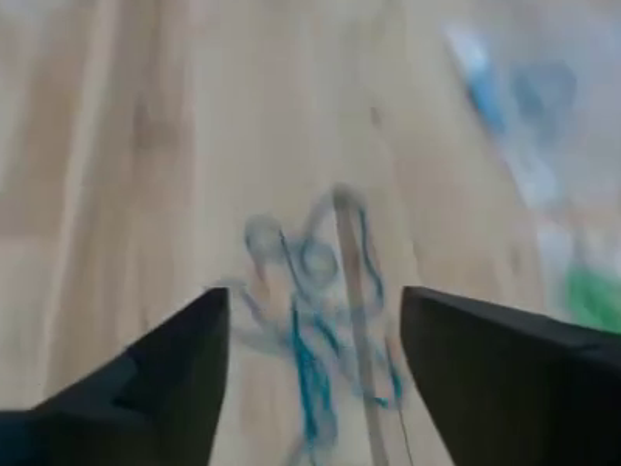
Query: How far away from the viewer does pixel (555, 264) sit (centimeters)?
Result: 31 cm
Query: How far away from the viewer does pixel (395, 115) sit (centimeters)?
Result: 36 cm
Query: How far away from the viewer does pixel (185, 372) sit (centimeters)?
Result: 7 cm
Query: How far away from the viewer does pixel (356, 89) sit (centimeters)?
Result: 37 cm
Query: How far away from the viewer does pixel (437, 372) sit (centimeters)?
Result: 9 cm
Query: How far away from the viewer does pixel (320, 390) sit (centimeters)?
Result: 27 cm
